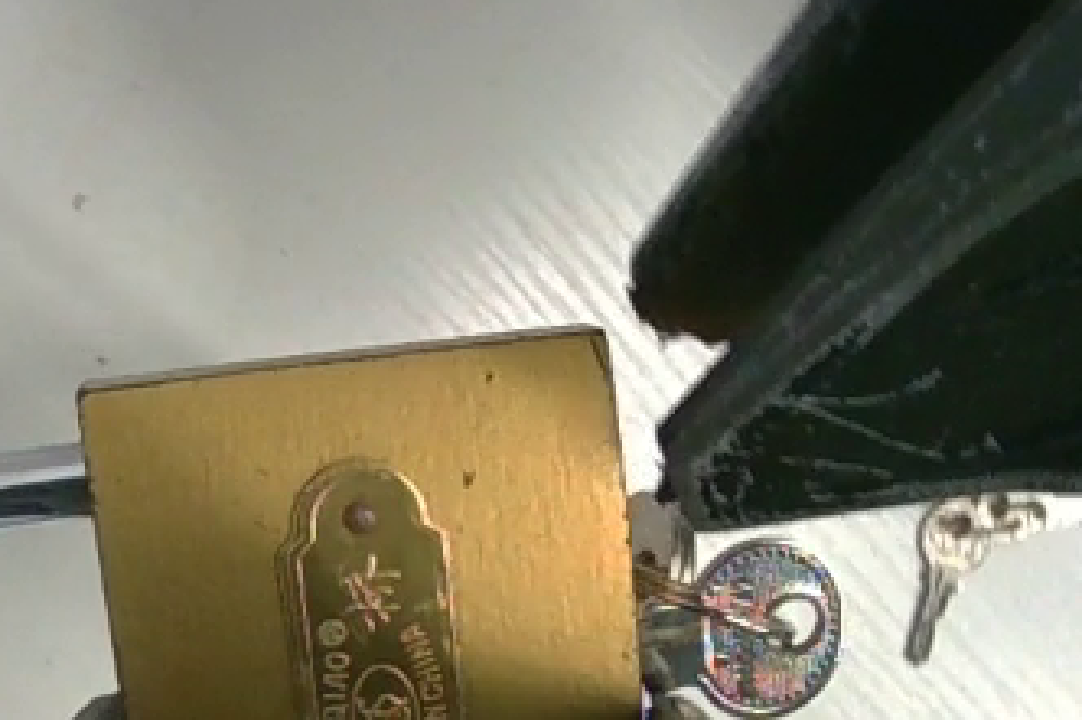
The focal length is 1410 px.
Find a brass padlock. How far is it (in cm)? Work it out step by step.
Position in the image: (363, 503)
Opposite edges: (124, 702), (635, 634)
Apparent size = sqrt((635 - 124)^2 + (702 - 634)^2) = 516 px
Real size ≈ 4.9 cm
Depth = focal length * real size / apparent size = 1410 * 4.9 / 516 = 13.4 cm
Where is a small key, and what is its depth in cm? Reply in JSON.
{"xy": [969, 535], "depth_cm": 29.1}
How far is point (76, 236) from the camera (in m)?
0.238
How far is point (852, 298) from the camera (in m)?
0.112
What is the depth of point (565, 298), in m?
0.261
